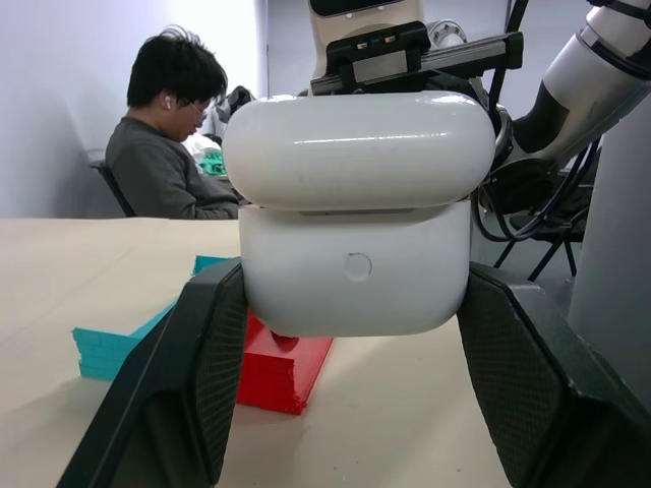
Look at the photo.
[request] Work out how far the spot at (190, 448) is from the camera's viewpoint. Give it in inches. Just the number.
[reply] 2.5
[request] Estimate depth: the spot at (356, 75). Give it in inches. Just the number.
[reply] 5.6
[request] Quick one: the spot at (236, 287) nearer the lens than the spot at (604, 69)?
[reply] Yes.
